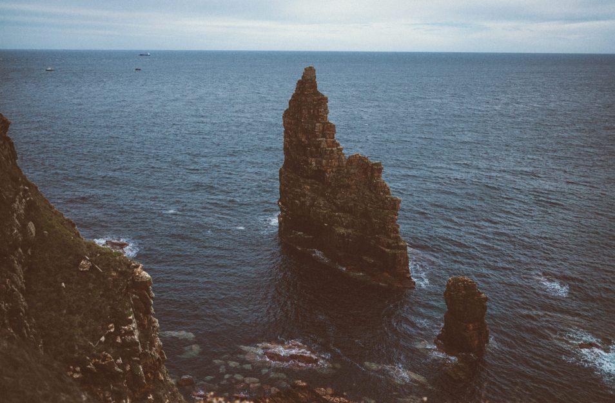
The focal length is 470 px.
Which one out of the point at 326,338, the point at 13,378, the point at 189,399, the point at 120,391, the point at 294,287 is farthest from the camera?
the point at 294,287

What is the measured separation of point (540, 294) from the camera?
71.9 m

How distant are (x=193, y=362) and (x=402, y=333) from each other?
90.4ft

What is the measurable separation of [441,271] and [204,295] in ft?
128

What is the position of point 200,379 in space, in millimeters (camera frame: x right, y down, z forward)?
(-12115, 20204, 53344)

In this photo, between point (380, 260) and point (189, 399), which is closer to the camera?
point (189, 399)

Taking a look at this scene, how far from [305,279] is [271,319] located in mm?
12276

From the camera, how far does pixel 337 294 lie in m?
71.9

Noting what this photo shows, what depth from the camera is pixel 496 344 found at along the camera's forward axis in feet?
202

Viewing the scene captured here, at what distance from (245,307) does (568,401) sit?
4149cm

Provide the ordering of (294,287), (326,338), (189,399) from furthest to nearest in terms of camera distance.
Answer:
(294,287), (326,338), (189,399)

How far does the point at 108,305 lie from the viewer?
36719mm

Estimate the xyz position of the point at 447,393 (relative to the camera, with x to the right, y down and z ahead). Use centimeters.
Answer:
(1591, 2173, 5331)

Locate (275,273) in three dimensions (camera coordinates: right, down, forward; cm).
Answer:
(-526, 1189, 7738)

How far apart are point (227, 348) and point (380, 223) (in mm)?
31017

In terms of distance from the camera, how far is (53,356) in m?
33.8

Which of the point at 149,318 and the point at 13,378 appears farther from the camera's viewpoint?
the point at 149,318

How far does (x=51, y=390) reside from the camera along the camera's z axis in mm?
31391

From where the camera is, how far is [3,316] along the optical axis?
32.5 metres

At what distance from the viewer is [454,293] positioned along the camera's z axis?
2355 inches

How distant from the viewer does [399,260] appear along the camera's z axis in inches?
2913

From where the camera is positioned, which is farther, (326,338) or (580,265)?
(580,265)

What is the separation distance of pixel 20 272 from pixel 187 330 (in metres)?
29.7
